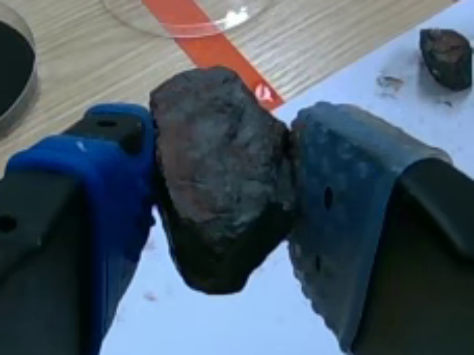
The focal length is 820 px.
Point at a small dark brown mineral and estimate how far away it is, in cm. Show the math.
Pixel: (448, 55)
Opposite edges: (446, 30), (446, 86)
Span in pixels = 86 - 30 = 56 px
Real span ~ 2.2 cm
Depth = focal length * real span / span in pixels = 820 * 2.2 / 56 = 32.2 cm
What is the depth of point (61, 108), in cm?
34.7
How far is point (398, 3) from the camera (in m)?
0.364
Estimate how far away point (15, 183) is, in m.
0.100
